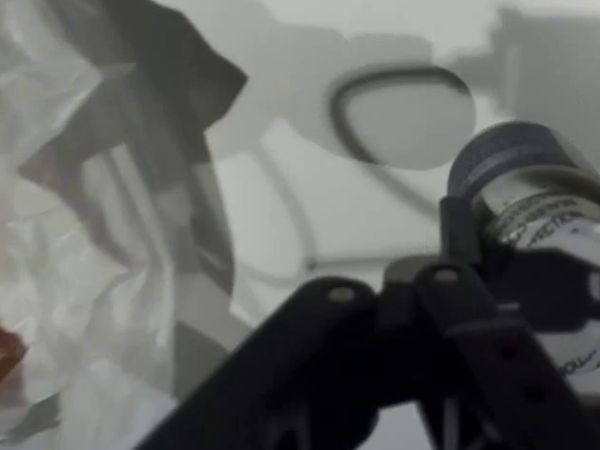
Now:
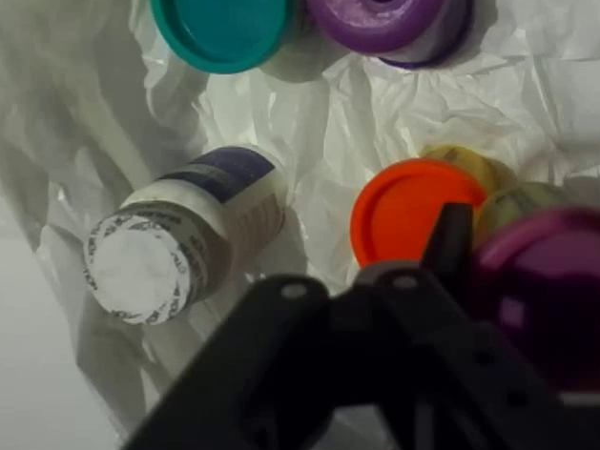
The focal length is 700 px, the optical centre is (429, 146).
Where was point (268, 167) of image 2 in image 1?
out of view
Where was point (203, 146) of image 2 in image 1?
out of view
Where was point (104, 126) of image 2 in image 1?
out of view
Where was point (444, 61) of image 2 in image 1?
out of view
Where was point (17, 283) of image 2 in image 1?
out of view
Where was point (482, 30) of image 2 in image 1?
out of view
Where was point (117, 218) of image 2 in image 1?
out of view
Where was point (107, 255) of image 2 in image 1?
out of view
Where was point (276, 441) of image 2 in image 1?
on the gripper
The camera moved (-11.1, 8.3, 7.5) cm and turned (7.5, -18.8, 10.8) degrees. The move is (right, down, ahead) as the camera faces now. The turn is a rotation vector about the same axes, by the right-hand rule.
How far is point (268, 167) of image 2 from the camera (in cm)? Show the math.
In image 1: out of view, so can't triangulate
Estimated depth ≈ 29.0 cm
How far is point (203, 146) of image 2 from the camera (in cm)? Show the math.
In image 1: out of view, so can't triangulate
Estimated depth ≈ 30.0 cm
